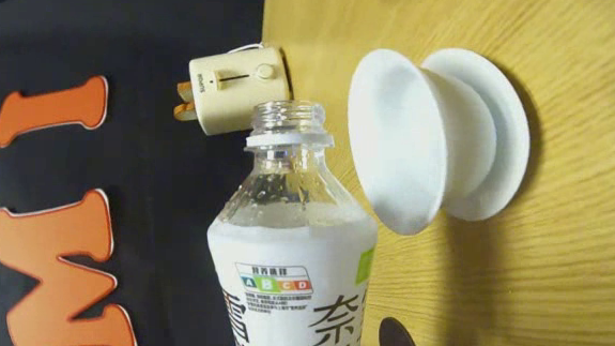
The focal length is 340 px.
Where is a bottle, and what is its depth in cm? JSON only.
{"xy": [294, 231], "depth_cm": 8.9}
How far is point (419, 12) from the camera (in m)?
0.14
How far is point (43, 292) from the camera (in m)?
0.54
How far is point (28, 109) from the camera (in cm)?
58.7
